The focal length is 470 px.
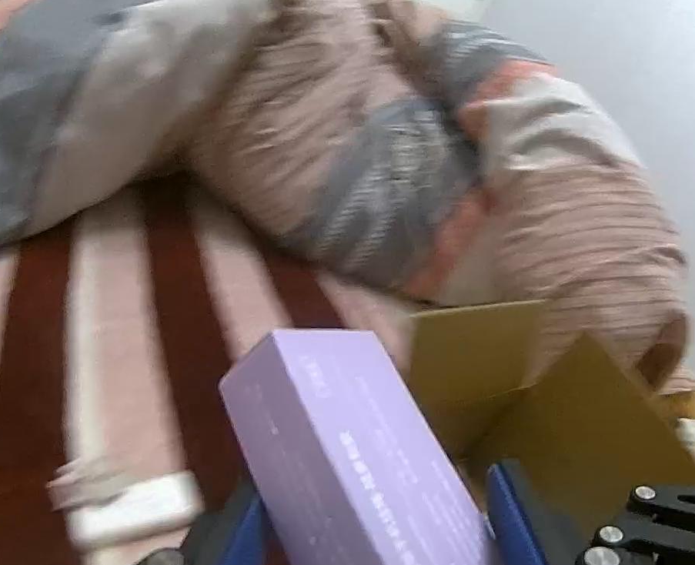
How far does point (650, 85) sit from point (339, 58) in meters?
1.95

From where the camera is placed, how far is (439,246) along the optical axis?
53.4 cm

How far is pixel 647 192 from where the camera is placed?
1.339 ft

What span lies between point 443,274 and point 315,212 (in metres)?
0.17

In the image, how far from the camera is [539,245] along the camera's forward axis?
1.345 feet

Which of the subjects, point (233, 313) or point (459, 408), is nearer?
point (459, 408)

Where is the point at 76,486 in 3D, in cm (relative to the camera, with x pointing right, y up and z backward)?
(-17.6, -12.2, -24.5)

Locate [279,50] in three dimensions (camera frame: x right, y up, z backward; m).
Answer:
(-0.079, 0.264, -0.487)

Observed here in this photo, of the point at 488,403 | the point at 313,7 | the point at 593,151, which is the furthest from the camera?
the point at 313,7

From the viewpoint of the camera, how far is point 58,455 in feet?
0.91

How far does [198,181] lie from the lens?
68.0 centimetres

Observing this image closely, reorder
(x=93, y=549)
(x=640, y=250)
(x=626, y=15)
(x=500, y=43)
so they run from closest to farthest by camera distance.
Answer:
(x=93, y=549), (x=640, y=250), (x=500, y=43), (x=626, y=15)

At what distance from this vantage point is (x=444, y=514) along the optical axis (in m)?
0.10

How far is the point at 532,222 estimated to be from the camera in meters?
0.42

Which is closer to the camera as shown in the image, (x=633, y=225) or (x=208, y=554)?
(x=208, y=554)

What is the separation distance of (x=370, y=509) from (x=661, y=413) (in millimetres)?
267

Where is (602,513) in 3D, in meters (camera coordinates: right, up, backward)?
(0.185, -0.164, -0.277)

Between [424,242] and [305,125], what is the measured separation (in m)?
0.19

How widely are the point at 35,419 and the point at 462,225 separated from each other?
0.46 metres

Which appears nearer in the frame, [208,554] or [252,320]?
[208,554]

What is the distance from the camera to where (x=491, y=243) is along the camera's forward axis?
473mm

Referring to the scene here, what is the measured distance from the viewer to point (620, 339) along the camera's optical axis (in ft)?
1.24

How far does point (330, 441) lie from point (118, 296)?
406mm
